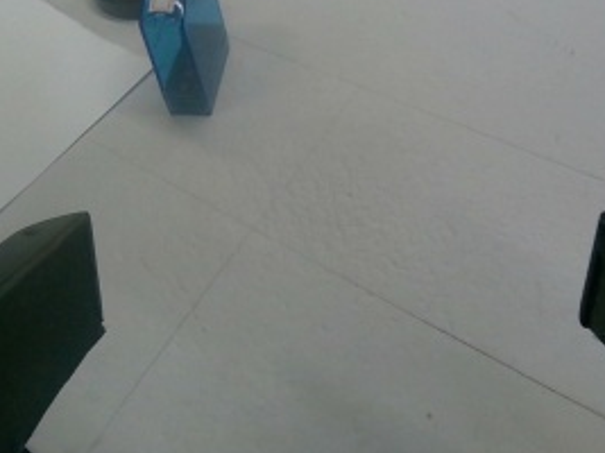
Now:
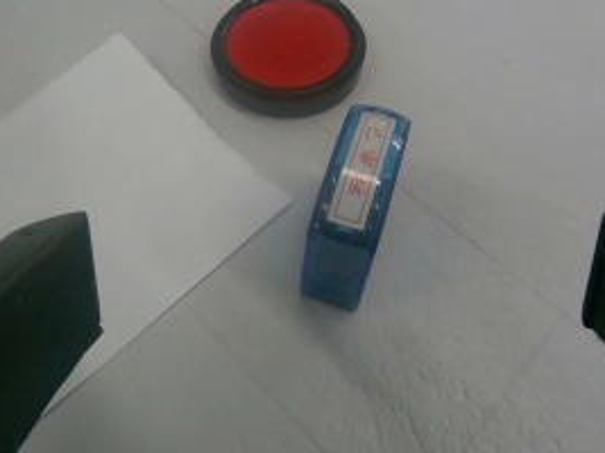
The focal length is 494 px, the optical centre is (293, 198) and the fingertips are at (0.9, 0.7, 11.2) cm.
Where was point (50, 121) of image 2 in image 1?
out of view
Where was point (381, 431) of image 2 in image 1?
[235, 176]
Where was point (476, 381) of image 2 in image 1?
[301, 135]
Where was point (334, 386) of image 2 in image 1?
[199, 159]
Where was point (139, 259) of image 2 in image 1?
[47, 119]
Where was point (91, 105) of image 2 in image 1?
out of view
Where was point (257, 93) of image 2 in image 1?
[123, 1]
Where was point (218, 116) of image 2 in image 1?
[99, 26]
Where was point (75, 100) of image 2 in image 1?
out of view
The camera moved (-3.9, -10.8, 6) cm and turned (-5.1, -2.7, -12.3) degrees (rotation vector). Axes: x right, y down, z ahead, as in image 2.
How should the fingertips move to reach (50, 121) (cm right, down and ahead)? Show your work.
Match in image 1: out of view, so can't triangulate
Depth by eye ≈ 20.7 cm
Right of the camera = (x - centre x) · depth / focal length = (50 - 293) · 20.7 / 494 = -10.2 cm
Down from the camera = (y - centre y) · depth / focal length = (121 - 198) · 20.7 / 494 = -3.2 cm
Offset = (right, down, depth) - fingertips = (-10.2, -3.2, 20.7) - (0.9, 0.7, 11.2) = (-11.1, -3.9, 9.5) cm
Between the fingers? no
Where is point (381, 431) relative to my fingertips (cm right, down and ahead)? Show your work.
Match in image 1: (235, 176)
Lens distortion: small
Without the rotation = (235, 176) rotated by (5.1, 2.7, 12.3) degrees = (269, 123)
Shift in y = 123 - 431 = -308 px
Pixels from centre = 123 - 198 = -75 px
Depth = (focal length · move down - pixels from centre · move ahead) / shift = (494 · (-10.8) - (-75) · 6) / (-308) = (-5335.2 - (-450)) / (-308) = -4885.2 / (-308) = 15.9 cm
Right of the camera = (x - centre x) · depth / focal length = (381 - 293) · 15.9 / 494 = 2.8 cm
Down from the camera = (y - centre y) · depth / focal length = (431 - 198) · 15.9 / 494 = 7.5 cm
Offset = (right, down, depth) - fingertips = (2.8, 7.5, 15.9) - (0.9, 0.7, 11.2) = (1.9, 6.8, 4.7) cm
Between the fingers? no
